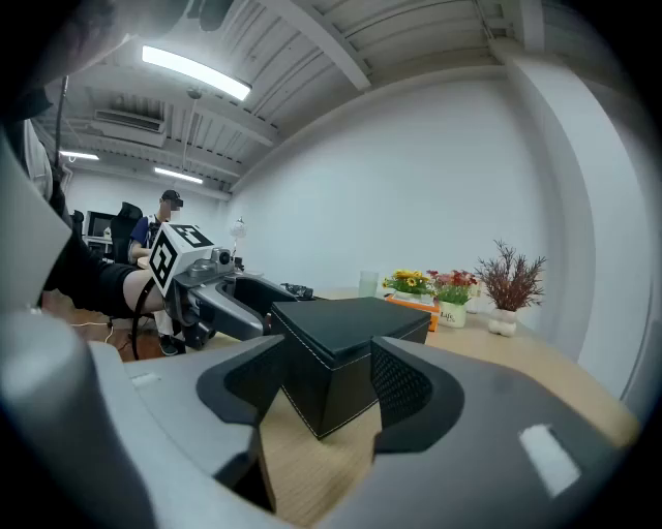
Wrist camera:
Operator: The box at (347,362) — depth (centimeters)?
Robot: 9.3
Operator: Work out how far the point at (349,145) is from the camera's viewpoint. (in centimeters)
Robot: 125.9
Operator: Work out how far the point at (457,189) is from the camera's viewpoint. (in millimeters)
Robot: 746
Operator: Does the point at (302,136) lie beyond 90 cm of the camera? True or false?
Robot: True
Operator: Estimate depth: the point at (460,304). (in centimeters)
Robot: 42.3
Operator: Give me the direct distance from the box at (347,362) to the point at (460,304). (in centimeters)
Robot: 53.9
